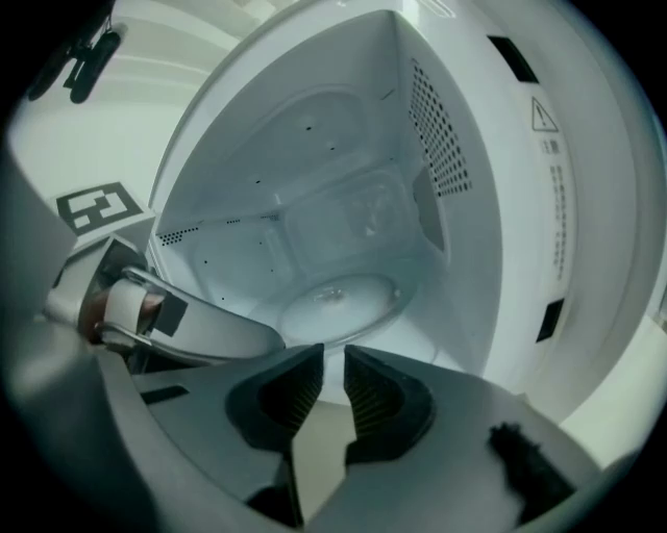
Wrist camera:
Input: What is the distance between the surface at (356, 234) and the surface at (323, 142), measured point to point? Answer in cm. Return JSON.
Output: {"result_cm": 18.6}
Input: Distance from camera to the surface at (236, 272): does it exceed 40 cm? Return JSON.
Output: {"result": false}
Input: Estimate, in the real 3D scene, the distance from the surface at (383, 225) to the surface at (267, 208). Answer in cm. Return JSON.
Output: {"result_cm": 22.8}
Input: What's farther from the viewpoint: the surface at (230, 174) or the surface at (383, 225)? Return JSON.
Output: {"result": "surface at (383, 225)"}
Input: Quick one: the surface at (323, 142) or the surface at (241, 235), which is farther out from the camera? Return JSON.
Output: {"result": "surface at (241, 235)"}
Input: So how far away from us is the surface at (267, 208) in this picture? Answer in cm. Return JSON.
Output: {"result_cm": 28.9}
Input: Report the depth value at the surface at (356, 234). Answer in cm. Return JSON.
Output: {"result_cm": 31.2}
